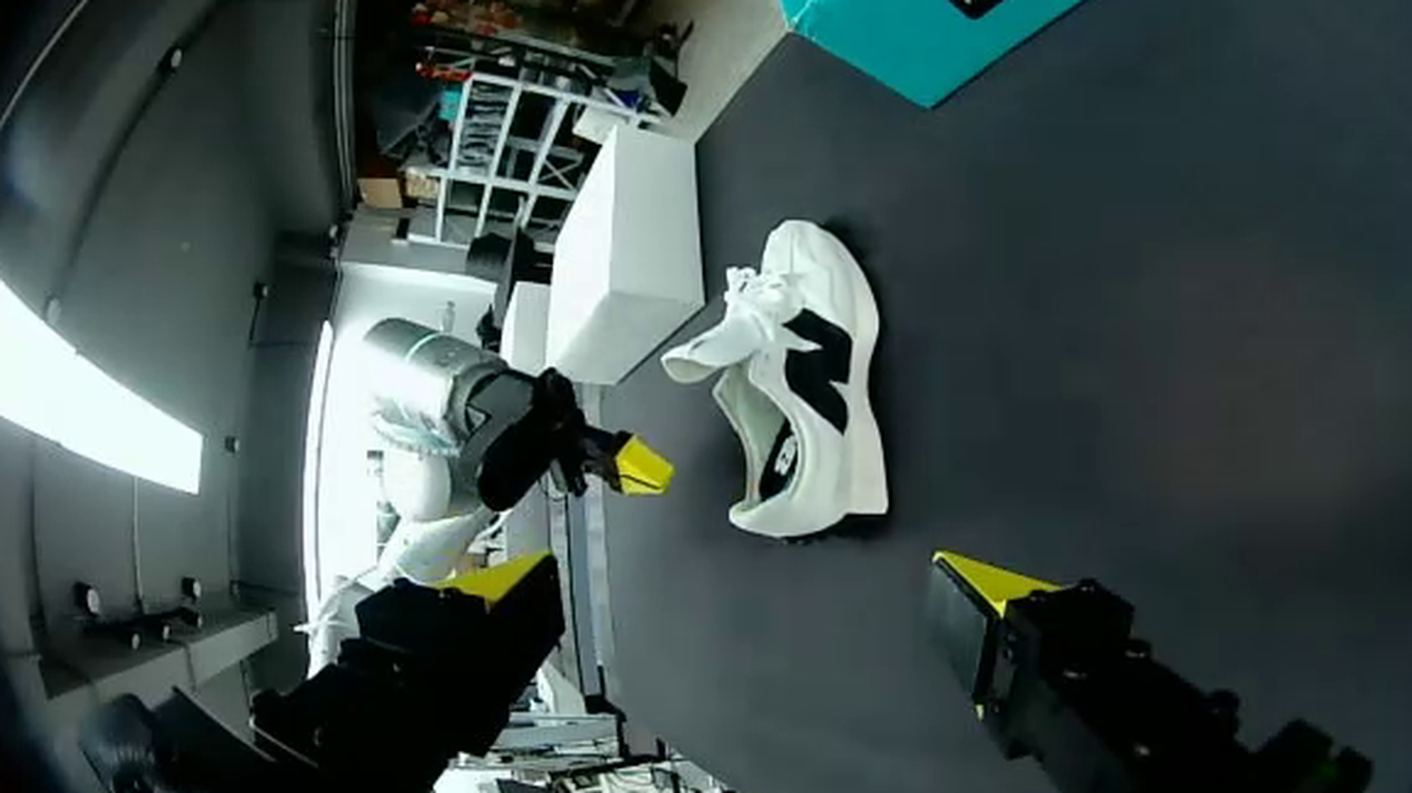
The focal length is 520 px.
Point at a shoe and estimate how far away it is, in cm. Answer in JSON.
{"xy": [794, 341], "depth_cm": 40.8}
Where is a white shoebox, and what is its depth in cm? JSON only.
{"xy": [625, 268], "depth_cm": 64.5}
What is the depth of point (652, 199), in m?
0.706
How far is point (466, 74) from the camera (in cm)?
257.4
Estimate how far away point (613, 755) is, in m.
1.810
